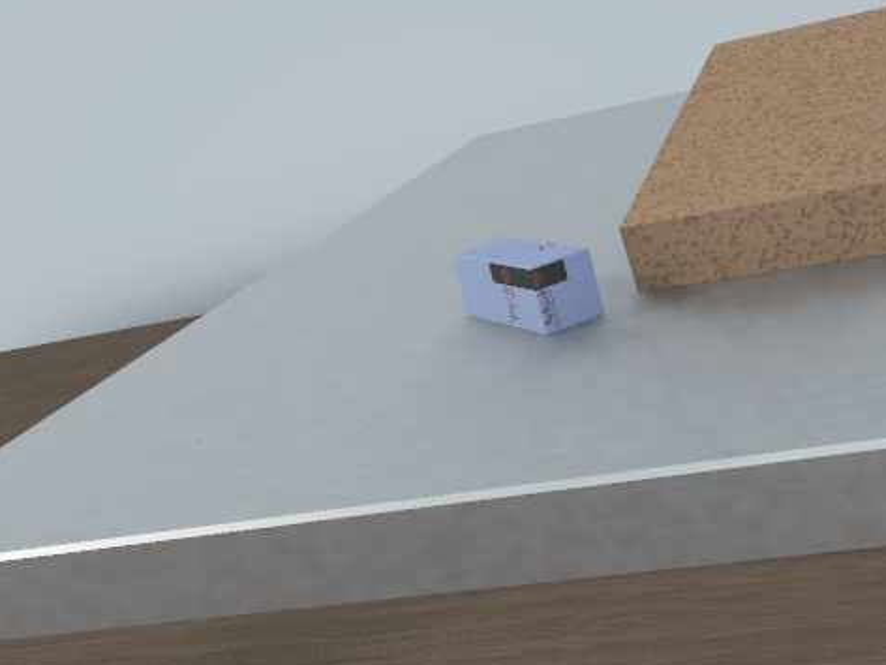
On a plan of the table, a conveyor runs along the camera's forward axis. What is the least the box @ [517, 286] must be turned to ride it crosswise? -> Around 66°
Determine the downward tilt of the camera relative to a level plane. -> Around 13°
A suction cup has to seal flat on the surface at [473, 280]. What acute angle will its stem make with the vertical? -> Around 90°
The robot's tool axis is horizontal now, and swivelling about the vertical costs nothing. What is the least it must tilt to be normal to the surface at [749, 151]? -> Around 79°
